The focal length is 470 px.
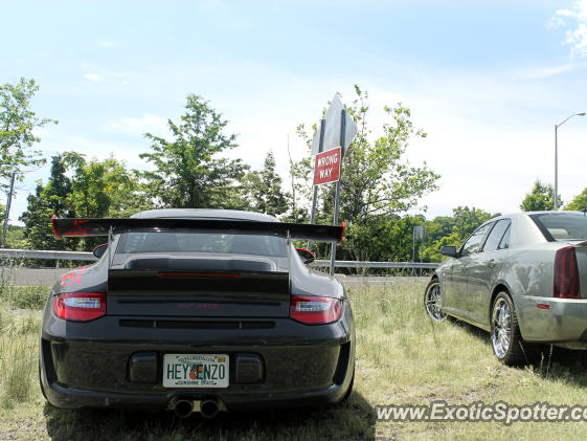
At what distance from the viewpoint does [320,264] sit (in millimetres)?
9618

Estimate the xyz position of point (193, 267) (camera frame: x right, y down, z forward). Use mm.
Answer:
(-545, 255, 2542)

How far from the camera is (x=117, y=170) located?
185 ft

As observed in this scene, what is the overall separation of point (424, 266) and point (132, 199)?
29.6 metres

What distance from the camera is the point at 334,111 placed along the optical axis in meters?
7.20

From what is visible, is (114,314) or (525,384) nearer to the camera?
(114,314)

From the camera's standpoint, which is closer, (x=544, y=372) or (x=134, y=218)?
(x=134, y=218)

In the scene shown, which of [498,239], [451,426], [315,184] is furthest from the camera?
[315,184]

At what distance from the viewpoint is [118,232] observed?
311 centimetres

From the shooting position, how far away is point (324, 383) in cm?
261

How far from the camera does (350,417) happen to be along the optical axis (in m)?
3.05

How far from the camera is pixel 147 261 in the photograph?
2.56 meters

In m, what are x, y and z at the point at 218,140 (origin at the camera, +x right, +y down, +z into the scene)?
(-6.15, -6.50, 38.30)

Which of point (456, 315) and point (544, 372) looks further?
point (456, 315)

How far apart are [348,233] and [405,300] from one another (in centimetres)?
2505

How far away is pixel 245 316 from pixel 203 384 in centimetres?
40

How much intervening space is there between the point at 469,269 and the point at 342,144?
2.54 metres

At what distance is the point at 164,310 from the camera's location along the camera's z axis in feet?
8.06

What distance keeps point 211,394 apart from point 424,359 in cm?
282

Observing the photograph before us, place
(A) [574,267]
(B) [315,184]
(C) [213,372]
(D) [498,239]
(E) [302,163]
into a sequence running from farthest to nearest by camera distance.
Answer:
(E) [302,163] > (B) [315,184] > (D) [498,239] > (A) [574,267] > (C) [213,372]

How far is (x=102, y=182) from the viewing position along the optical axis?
52.8 metres

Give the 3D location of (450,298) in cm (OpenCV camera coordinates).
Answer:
(208, 103, 623)

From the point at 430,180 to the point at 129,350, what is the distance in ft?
117
